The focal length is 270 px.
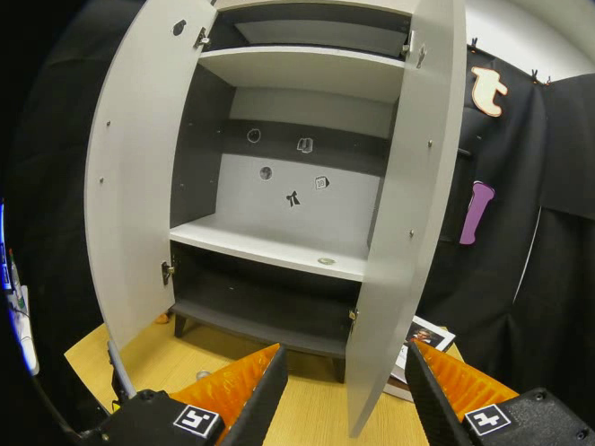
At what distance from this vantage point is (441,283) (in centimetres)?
97.5

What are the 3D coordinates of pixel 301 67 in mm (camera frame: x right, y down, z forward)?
(-10, -372, 471)

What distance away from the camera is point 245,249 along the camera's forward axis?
0.520 metres

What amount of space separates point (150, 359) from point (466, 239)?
1.166 metres

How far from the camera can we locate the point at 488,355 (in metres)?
0.923

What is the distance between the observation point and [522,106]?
748mm

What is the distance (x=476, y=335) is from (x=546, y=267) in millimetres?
494

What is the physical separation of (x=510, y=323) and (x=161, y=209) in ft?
4.593

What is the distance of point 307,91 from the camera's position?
2.152 feet

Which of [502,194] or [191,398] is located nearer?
[191,398]

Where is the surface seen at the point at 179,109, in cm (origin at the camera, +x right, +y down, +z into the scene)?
(-27.0, -29.1, 49.3)

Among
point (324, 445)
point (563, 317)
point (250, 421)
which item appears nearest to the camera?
point (250, 421)

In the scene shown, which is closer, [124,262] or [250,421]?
[250,421]

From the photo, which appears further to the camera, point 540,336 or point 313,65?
point 540,336

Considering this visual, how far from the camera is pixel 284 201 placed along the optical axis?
739 millimetres

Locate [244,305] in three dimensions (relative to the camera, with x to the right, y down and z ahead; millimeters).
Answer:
(-134, 221, 625)

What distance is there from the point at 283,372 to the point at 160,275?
0.522 metres

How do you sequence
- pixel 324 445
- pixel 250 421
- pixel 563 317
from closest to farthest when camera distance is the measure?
pixel 250 421 → pixel 324 445 → pixel 563 317

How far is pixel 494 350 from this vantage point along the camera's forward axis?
0.912 meters

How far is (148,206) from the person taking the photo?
1.612ft

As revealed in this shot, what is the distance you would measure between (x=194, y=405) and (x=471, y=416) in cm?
10.5

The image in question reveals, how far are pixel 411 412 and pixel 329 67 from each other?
87.0cm

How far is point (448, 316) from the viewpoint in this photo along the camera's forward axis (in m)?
0.977
